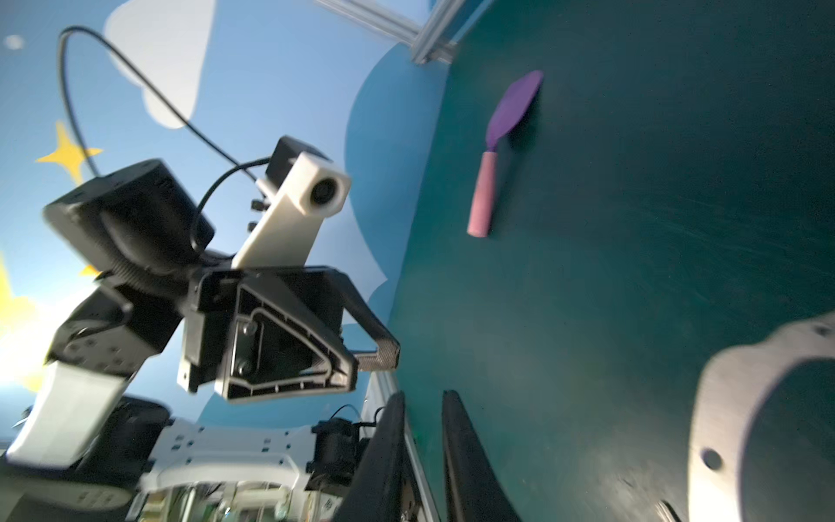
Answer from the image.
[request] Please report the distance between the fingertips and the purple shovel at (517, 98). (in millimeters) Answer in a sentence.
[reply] Distance is 347 mm.
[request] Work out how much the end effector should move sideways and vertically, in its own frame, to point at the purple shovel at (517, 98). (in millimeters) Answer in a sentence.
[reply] It's 120 mm right and 70 mm up in the gripper's frame.
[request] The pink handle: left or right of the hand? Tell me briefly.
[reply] Right, that's it.
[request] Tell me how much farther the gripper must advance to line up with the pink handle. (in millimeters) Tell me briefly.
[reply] Roughly 292 mm.
